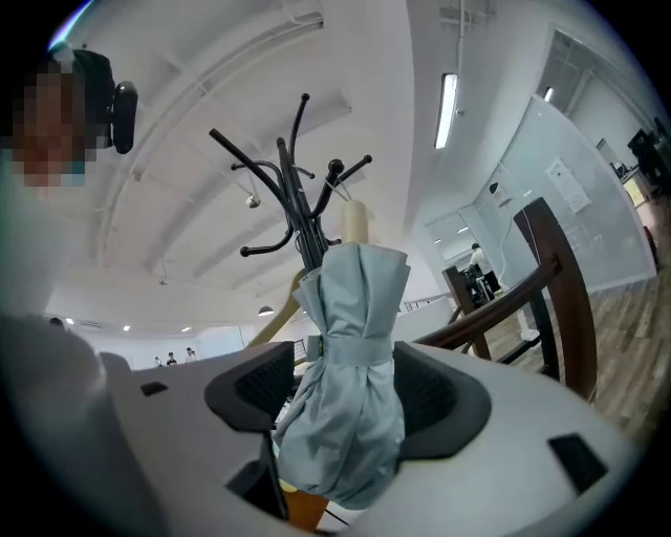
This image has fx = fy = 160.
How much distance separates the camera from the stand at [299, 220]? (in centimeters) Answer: approximately 26.3 centimeters
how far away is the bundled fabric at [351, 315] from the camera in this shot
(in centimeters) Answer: approximately 10.0 centimeters
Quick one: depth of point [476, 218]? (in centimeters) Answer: approximately 274.3 centimeters
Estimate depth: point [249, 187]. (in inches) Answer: approximately 90.0 inches
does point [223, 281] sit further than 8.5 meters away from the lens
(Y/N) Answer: N
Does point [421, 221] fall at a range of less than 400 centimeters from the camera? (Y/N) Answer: Y
